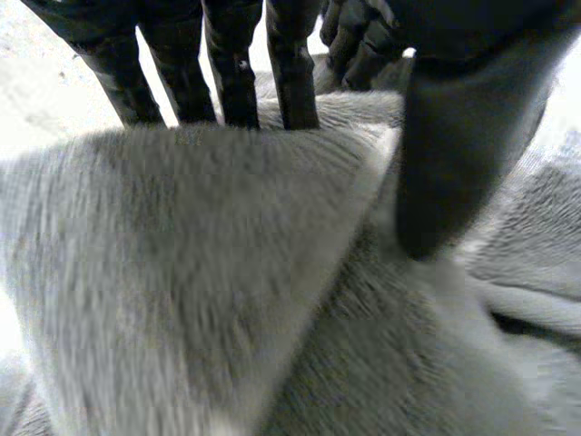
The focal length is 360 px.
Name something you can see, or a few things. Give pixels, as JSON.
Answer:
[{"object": "towel", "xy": [182, 272]}]

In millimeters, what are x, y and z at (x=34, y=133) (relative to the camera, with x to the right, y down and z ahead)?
(-417, -143, 574)

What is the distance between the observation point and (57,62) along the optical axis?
57.9 cm

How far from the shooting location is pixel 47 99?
57.8cm

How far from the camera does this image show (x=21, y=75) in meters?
0.551

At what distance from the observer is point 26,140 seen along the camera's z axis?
569 millimetres

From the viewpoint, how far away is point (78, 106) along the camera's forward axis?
609mm

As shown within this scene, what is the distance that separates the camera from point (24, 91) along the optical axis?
1.825ft

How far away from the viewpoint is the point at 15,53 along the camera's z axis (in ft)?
1.781

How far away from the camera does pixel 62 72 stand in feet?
1.921
